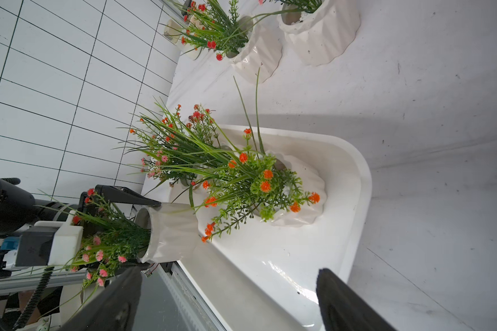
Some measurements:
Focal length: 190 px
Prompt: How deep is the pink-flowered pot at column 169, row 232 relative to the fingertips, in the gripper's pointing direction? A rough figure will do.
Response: 16 centimetres

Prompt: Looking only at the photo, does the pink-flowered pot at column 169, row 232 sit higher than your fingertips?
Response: Yes

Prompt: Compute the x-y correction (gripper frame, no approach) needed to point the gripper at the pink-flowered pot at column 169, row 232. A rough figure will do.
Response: Left: 9 centimetres, down: 12 centimetres

